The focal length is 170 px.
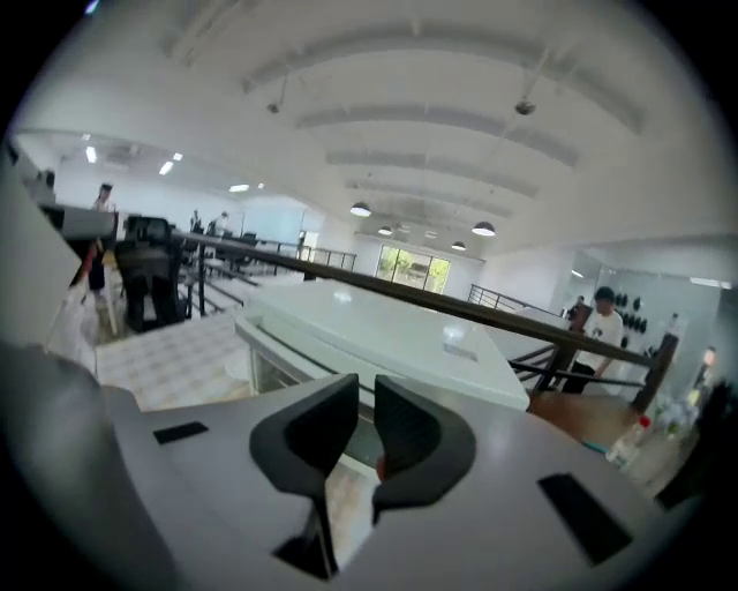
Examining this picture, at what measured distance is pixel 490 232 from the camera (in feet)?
10.662

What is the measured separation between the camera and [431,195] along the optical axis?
15.228ft

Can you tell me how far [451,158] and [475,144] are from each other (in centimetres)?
70.8

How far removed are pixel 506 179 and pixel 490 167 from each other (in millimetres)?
521

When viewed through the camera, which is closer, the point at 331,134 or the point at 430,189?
the point at 331,134

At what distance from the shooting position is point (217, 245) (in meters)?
1.164

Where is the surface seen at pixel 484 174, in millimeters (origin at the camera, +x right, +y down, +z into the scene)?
(2629, -2667, 3093)

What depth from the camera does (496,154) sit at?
2.362 metres

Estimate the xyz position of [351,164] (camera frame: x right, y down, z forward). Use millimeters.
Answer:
(-529, -3582, 4243)

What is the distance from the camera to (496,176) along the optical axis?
295.0cm

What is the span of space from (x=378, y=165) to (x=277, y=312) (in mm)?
5125

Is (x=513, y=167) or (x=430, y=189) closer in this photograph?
(x=513, y=167)

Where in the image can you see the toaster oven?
(381, 328)

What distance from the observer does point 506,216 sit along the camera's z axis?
420.2cm

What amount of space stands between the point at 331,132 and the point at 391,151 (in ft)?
4.740

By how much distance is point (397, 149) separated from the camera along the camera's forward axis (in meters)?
3.278

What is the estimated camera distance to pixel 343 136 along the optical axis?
3.148 metres
